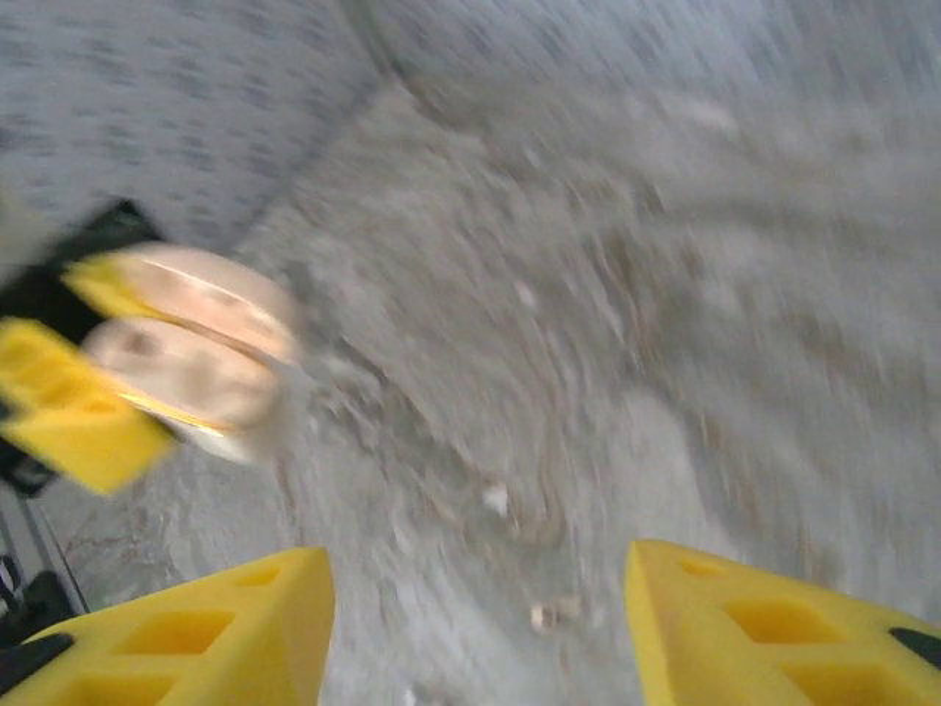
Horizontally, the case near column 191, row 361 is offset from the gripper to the left.
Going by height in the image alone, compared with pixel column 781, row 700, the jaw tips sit higher.
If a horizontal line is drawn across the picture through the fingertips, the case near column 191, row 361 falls above it.
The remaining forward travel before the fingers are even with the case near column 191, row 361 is 6.1 centimeters.
